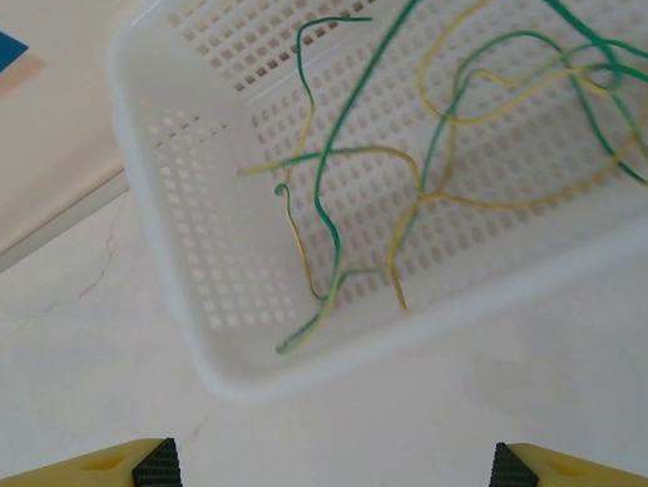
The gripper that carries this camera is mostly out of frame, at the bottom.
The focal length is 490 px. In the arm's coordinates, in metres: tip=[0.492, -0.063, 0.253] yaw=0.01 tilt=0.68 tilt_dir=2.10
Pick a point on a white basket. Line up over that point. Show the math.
White basket: pixel (209, 99)
Spot straight below the gripper: (473, 380)
Offset right in the picture ~ -0.178 m
Offset up in the picture ~ 0.201 m
Picture right, in the arm's axes = (cos(yaw), sin(yaw)) = (cos(0.01), sin(0.01)) = (1.000, 0.010)
Picture up, in the arm's axes = (-sin(yaw), cos(yaw)) = (-0.010, 1.000)
Move = offset right * picture right + offset up * picture up = -0.178 * (1.000, 0.010) + 0.201 * (-0.010, 1.000) = (-0.180, 0.199) m
New position = tip + move = (0.492, -0.063) + (-0.180, 0.199) = (0.312, 0.136) m
Distance to move = sqrt((-0.180)**2 + 0.199**2) = 0.268 m
Lined up before the move (within 0.02 m)? 0.268 >= 0.02, so no
